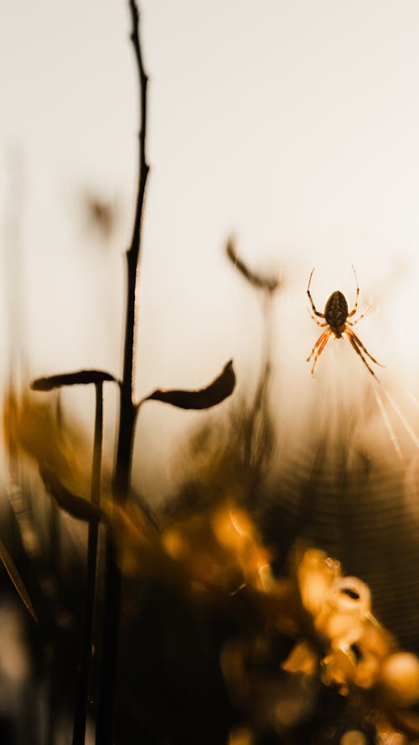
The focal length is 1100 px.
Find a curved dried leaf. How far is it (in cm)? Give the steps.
Pixel: (200, 395)
Opposite edges: (142, 402), (235, 383)
Size in pixels = √((235 − 142)² + (402 − 383)²) = 95 px
Real size ≈ 2.1 cm
Depth = focal length × real size ÷ size in pixels = 1100 × 2.1 ÷ 95 = 24.3 cm
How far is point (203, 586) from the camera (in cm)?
24.2
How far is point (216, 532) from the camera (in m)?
0.26
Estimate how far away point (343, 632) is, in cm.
26.0
